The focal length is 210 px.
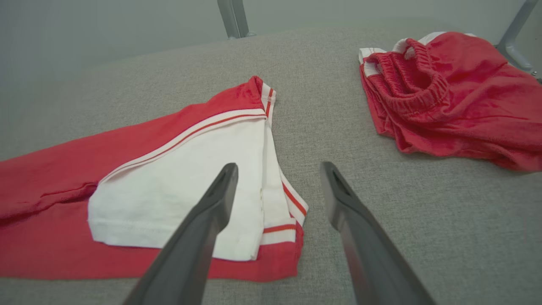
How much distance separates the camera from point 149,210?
0.177m

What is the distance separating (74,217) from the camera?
0.186 metres

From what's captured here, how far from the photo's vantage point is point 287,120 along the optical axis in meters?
0.221

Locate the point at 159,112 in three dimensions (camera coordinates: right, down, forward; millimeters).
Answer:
(-141, -49, 263)

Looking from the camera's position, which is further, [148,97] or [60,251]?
[148,97]

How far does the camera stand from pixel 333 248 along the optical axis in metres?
0.151

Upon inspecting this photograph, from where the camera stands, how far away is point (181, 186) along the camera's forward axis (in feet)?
0.611

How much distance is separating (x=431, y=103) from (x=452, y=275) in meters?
0.124

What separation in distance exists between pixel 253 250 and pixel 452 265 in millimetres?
137

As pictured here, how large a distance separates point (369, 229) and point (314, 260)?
95 millimetres

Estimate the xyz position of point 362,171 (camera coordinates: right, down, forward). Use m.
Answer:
(0.079, 0.018, 0.179)

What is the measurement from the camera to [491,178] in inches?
6.42

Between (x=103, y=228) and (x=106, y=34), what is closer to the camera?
(x=103, y=228)

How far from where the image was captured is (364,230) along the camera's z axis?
0.230 ft

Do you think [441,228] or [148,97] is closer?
[441,228]

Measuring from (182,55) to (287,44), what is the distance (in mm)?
183

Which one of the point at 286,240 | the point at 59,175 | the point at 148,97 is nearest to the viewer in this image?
the point at 286,240

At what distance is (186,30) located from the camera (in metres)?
0.626

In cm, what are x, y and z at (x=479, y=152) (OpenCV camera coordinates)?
(17.5, 0.1, 16.6)

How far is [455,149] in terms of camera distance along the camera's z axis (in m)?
0.169

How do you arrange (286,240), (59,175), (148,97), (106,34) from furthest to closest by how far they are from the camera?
(106,34), (148,97), (59,175), (286,240)

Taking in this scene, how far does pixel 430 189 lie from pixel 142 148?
10.74 inches

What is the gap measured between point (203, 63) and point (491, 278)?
0.390m
